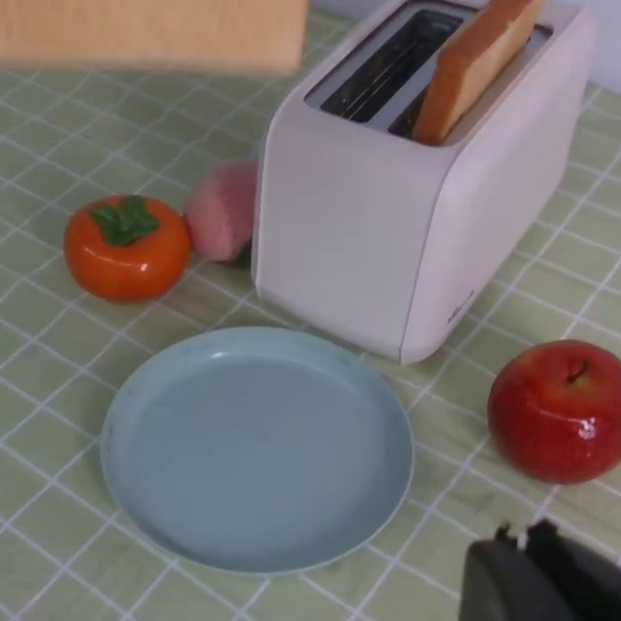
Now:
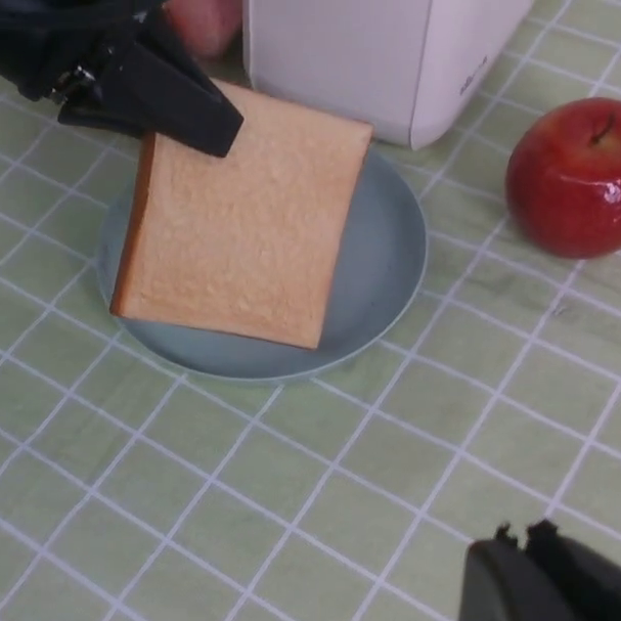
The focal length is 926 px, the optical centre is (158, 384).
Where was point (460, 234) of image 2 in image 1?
[445, 449]
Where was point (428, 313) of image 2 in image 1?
[412, 521]
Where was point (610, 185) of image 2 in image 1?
[584, 423]
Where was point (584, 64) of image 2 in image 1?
[563, 299]
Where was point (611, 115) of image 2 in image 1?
[586, 358]
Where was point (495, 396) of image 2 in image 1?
hidden
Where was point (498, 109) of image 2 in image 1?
[483, 333]
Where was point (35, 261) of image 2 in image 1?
[43, 435]
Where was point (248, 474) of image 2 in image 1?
out of view
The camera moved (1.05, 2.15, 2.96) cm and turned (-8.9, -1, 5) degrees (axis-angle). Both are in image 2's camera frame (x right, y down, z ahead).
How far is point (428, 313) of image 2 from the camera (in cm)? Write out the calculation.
Same point in image 1: (412, 521)
Lens distortion: small
Without the rotation = (412, 521) rotated by (8.9, 1, -5) degrees = (432, 353)
Shift in y = 353 - 313 = 40 px
Pixels from centre = 353 - 384 = -31 px
Depth = (focal length × move down - pixels from centre × move ahead) / shift = (926 × 2.15 - (-31) × 2.96) / 40 = (1990.9 - (-91.76)) / 40 = 2082.66 / 40 = 52.1 cm
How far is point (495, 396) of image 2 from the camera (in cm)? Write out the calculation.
Same point in image 1: hidden, so can't triangulate
Estimated depth ≈ 48.2 cm
